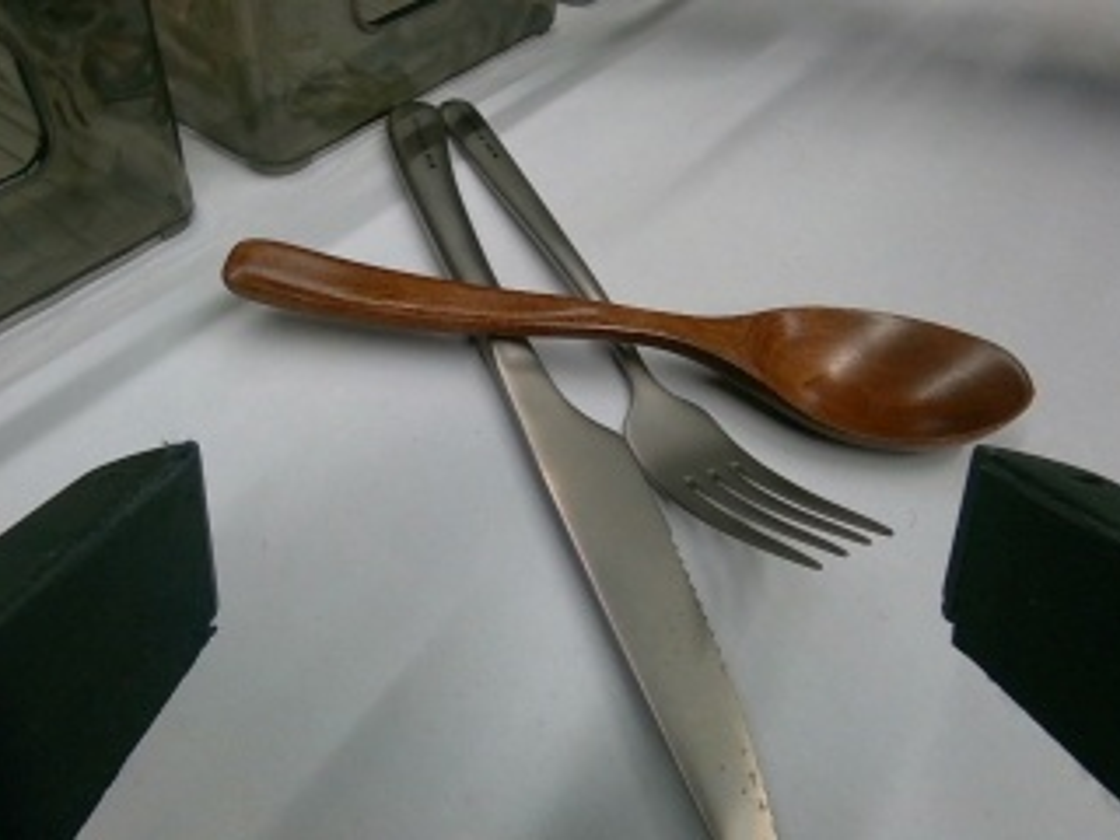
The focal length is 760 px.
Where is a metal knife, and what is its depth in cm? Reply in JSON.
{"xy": [607, 498], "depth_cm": 15.5}
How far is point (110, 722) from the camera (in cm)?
7.0
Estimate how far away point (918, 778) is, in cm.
12.9
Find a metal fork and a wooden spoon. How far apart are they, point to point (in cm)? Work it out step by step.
Metal fork: pixel (715, 481), depth ≈ 16.1 cm
Wooden spoon: pixel (890, 379), depth ≈ 17.3 cm
Gap in the image plane ≈ 4.9 cm
Depth gap = 17.3 − 16.1 = 1.2 cm
Straight-line distance = √(gap in the image plane² + depth gap²) = √(4.9² + 1.2²) = 5.0 cm
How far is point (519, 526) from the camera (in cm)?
15.4
